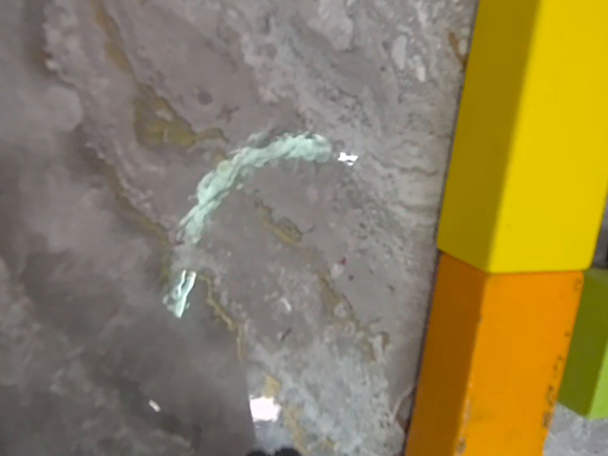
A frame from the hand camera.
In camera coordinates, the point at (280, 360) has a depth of 10.4 cm.
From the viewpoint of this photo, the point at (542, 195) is 10.4 cm away.
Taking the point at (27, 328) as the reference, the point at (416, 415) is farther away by 4.1 cm.
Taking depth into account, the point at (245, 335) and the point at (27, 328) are 3.6 cm apart.
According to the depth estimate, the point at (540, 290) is 11.2 cm from the camera.
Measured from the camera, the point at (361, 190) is 10.2 cm away.
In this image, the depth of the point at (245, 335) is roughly 9.8 cm.
